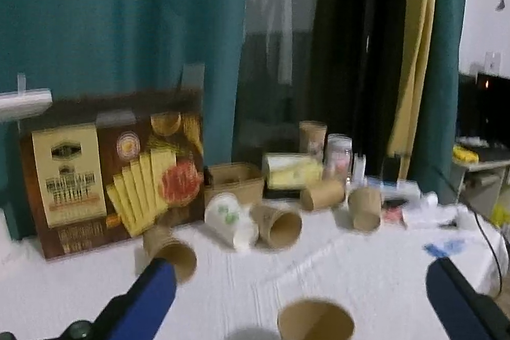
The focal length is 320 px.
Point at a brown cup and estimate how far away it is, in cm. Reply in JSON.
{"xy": [316, 330], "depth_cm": 30.7}
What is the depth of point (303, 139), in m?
0.833
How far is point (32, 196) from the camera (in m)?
0.360
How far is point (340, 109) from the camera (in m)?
1.367
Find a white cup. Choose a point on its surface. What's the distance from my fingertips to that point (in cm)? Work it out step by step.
Where the fingertips would meet: pixel (298, 253), depth ≈ 13.1 cm
White cup: pixel (227, 218), depth ≈ 51.8 cm
Forward = object depth - fingertip depth = 51.8 - 13.1 = 38.7 cm
Right of the fingertips ≈ -12.0 cm
Down from the fingertips ≈ 4.6 cm
Straight-line distance = sqrt(forward^2 + right^2 + down^2) = sqrt(38.7^2 + (-12.0)^2 + 4.6^2) = 40.8 cm
